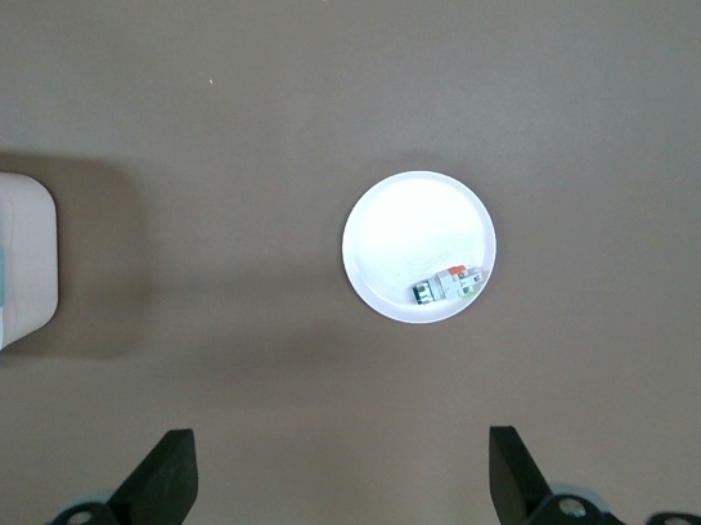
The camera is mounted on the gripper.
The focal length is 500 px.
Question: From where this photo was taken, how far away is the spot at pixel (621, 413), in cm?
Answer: The depth is 62.4 cm.

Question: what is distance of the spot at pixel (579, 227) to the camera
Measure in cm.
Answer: Depth: 59.5 cm.

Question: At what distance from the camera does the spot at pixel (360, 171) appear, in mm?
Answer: Estimated at 607 mm.

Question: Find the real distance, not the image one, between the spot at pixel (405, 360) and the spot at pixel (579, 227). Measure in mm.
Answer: Somewhere around 273 mm.

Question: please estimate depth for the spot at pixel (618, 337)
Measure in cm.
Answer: It's about 61.1 cm away.

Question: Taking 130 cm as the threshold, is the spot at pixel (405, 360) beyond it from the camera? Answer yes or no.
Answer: No.

